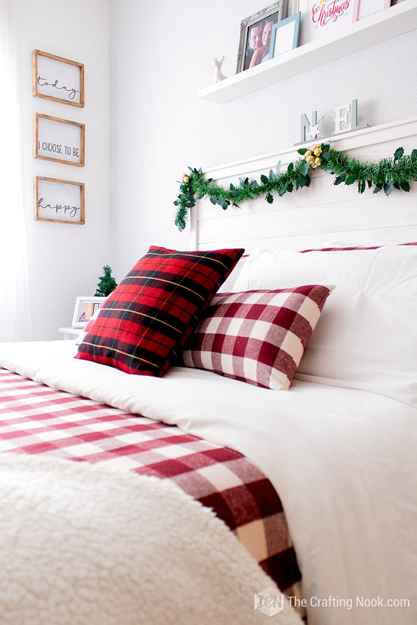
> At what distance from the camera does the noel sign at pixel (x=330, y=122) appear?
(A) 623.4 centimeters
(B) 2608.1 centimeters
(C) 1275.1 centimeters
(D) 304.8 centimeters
D
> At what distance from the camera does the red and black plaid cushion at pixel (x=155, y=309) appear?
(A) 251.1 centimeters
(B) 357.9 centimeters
A
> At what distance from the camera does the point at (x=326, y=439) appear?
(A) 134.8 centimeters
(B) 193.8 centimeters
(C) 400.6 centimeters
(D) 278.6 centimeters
B
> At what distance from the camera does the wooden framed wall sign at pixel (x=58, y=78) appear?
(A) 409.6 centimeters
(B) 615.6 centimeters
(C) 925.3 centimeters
A
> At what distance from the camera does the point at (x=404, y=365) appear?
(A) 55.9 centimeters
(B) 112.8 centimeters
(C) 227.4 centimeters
C
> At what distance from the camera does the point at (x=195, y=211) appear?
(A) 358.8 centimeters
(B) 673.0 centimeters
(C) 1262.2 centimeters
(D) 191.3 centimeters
A
